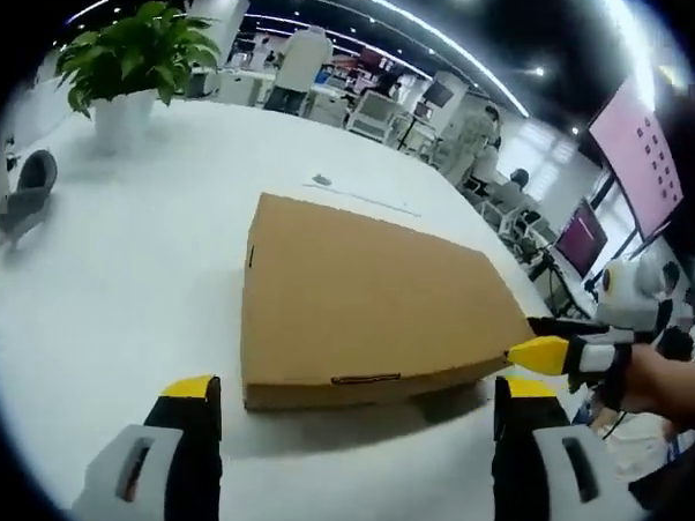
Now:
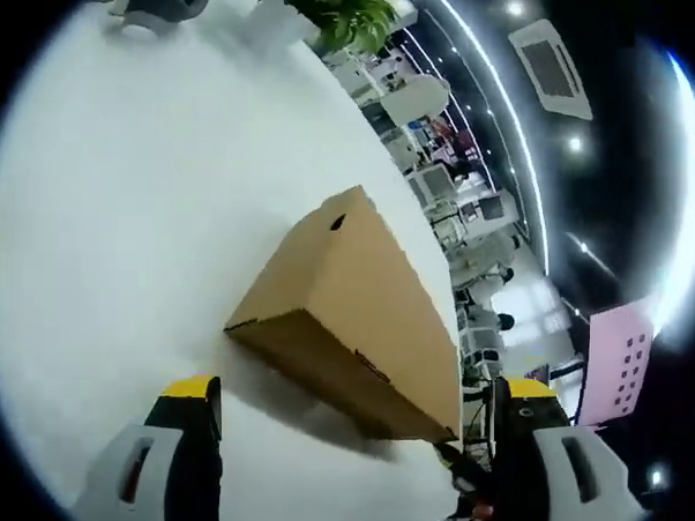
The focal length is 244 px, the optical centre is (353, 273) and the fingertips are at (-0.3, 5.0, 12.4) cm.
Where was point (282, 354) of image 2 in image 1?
[290, 406]
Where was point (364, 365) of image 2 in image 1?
[357, 384]
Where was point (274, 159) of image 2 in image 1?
[198, 224]
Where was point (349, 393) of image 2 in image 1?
[377, 399]
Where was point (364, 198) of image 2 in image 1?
[274, 201]
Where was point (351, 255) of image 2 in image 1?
[286, 270]
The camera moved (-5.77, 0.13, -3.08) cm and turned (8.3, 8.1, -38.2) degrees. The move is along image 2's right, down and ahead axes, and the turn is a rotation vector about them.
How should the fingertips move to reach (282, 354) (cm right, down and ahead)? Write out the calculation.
In image 1: (290, 406)
Lens distortion: too large to triangulate
Estimated depth ~ 15.4 cm
Right of the camera ~ -4.8 cm
Down from the camera ~ 5.4 cm
From the fingertips = (right, down, depth) - fingertips = (-4.8, 5.4, 15.4) - (-0.3, 5.0, 12.4) = (-4.5, 0.4, 3.0) cm
Is that point where the fingertips would close? no
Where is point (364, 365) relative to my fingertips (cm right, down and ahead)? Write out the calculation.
In image 1: (357, 384)
Lens distortion: small
Corrected for the turn = (357, 384) rotated by (-8.3, -8.1, 38.2) degrees = (234, 395)
Parallax in x = 234 - 364 = -130 px
Pixels from centre = 234 - 353 = -119 px
Depth = (focal length * move right - pixels from centre * move ahead) / parallax = (244 * (-5.77) - (-119) * (-3.08)) / (-130) = (-1407.88 - 366.52) / (-130) = -1774.4 / (-130) = 13.6 cm
Right of the camera ~ 0.6 cm
Down from the camera ~ 5.4 cm
From the fingertips = (right, down, depth) - fingertips = (0.6, 5.4, 13.6) - (-0.3, 5.0, 12.4) = (0.9, 0.4, 1.2) cm
Is that point where the fingertips would close? maybe
